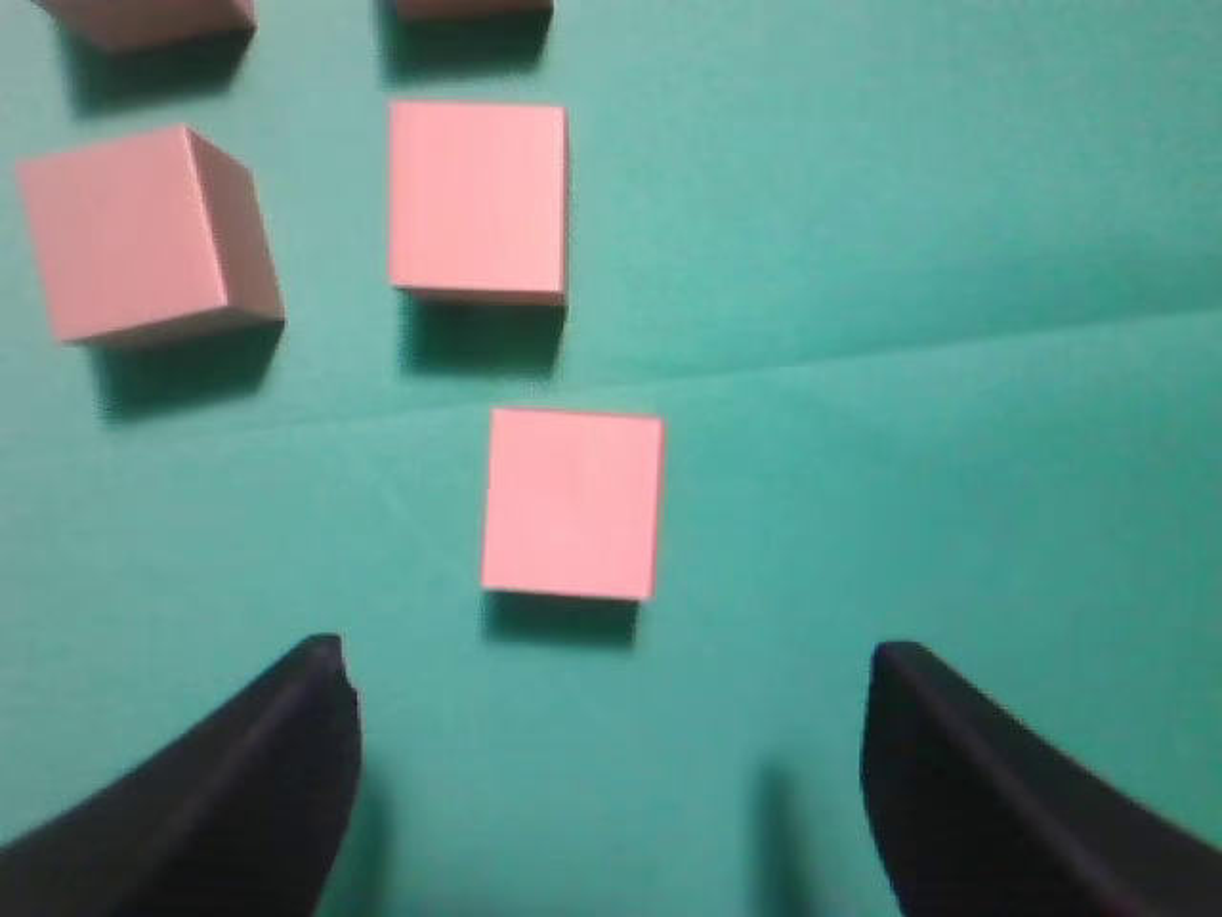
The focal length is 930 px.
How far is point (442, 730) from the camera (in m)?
0.19
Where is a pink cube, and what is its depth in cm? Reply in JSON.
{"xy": [146, 224], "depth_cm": 15.5}
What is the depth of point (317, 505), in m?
0.19
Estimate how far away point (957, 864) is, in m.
0.09
